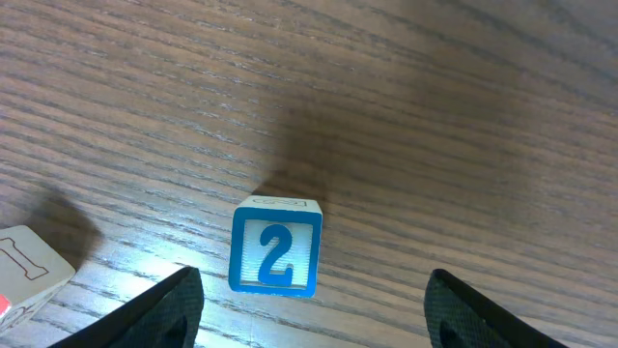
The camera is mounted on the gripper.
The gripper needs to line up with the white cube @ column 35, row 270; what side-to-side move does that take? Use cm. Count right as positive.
-10.2

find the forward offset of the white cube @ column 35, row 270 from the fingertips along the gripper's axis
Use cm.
1.7

